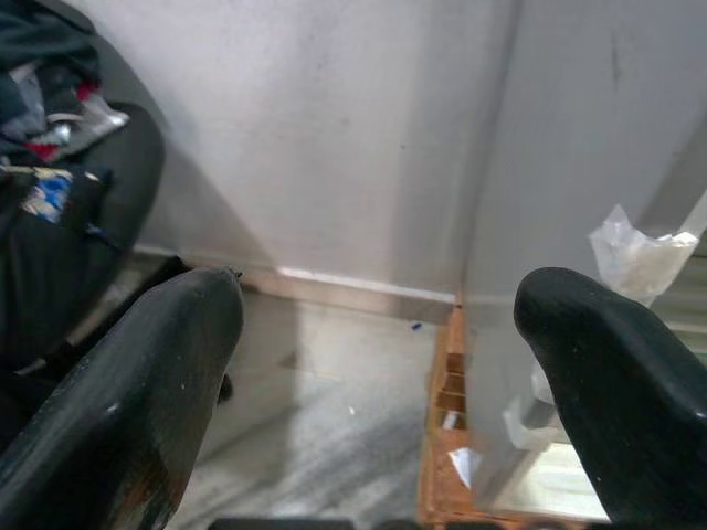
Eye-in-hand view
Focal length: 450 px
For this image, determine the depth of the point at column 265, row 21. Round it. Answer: Approximately 61 centimetres.
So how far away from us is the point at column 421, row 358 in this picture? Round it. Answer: Approximately 92 centimetres.
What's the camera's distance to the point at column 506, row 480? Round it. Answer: Approximately 44 centimetres.
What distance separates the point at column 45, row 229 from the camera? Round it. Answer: Approximately 46 centimetres.
